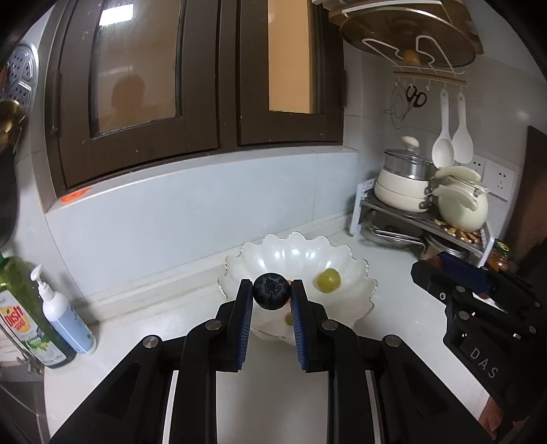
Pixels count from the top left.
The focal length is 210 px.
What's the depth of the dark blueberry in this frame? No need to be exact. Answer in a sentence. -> The dark blueberry appears at a camera distance of 115 mm.
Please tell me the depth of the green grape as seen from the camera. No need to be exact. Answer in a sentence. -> Along the camera's viewing axis, the green grape is 386 mm out.
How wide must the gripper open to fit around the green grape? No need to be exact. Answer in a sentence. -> From the image, the width of the green grape is estimated at 52 mm.
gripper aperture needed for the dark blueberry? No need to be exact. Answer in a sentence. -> From the image, the width of the dark blueberry is estimated at 23 mm.
